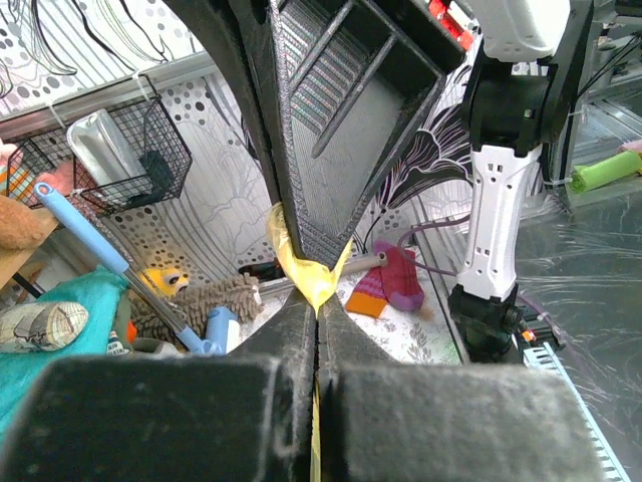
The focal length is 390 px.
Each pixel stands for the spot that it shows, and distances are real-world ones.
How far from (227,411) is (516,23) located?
0.387m

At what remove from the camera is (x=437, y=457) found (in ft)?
0.100

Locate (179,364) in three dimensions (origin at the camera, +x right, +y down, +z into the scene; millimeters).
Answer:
(-13, 10, 35)

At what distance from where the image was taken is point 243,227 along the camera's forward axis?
0.851 metres

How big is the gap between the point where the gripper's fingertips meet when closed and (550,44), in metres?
0.339

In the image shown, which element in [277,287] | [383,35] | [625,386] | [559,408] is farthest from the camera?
[277,287]

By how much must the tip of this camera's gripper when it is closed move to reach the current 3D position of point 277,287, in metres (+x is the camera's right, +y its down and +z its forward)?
(-0.091, 0.069, 0.678)

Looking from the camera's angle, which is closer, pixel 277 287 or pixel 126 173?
pixel 126 173

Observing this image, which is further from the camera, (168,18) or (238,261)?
(238,261)

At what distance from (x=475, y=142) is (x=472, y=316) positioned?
24.9 centimetres

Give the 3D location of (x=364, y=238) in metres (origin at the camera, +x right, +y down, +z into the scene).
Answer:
(0.098, -0.021, 0.884)

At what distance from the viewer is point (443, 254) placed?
2.605 ft

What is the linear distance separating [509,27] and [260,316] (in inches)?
24.99

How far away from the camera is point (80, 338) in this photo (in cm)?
48.1

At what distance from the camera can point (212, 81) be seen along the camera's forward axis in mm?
639

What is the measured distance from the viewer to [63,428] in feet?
0.103

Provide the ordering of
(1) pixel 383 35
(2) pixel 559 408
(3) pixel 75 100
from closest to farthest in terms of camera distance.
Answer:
(2) pixel 559 408 < (1) pixel 383 35 < (3) pixel 75 100

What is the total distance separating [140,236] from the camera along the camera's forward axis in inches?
33.62

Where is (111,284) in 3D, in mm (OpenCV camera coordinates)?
(-304, 54, 563)

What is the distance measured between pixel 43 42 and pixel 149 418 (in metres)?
0.762

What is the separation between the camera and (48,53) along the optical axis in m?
0.598

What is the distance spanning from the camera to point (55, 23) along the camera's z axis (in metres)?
0.571

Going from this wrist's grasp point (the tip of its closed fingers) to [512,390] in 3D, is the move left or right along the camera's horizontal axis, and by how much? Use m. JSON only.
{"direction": "right", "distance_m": 0.018}

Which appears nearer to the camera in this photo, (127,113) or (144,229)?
(127,113)

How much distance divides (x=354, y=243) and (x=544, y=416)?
861mm

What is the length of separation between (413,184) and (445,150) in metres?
0.091

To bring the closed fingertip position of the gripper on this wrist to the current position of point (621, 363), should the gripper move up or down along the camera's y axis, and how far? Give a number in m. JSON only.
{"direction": "down", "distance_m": 0.148}
